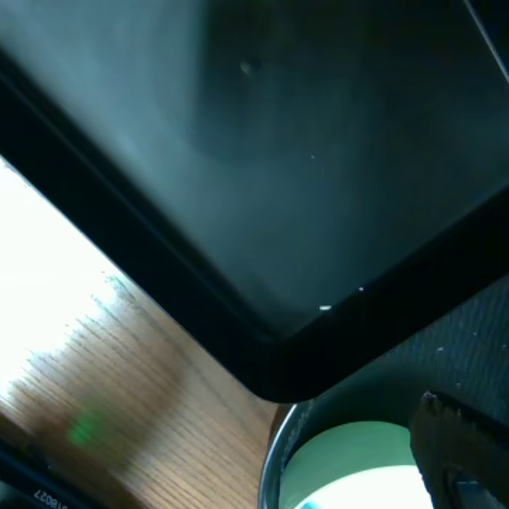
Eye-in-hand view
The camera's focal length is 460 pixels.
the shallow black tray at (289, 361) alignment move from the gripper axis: 5 centimeters to the right; 9 centimeters down
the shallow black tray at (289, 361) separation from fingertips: 16 centimeters
